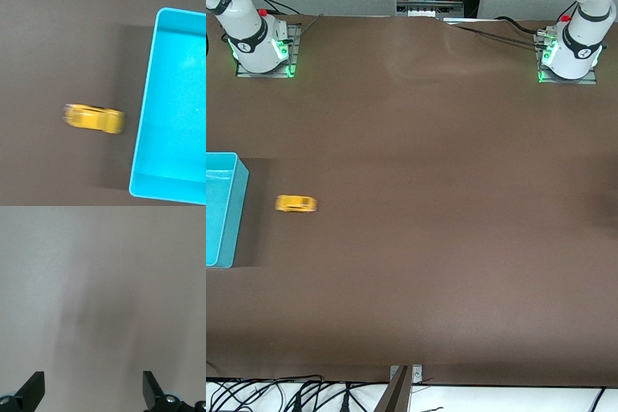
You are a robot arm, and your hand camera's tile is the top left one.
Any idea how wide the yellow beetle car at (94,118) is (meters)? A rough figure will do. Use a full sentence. Measured across, the yellow beetle car at (94,118) comes to 0.04 meters.
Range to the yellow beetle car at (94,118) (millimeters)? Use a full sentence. The distance between the lens and the yellow beetle car at (94,118) is 546 millimeters.
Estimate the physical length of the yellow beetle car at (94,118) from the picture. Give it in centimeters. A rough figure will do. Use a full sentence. The longest measurement of the yellow beetle car at (94,118) is around 12 centimeters.
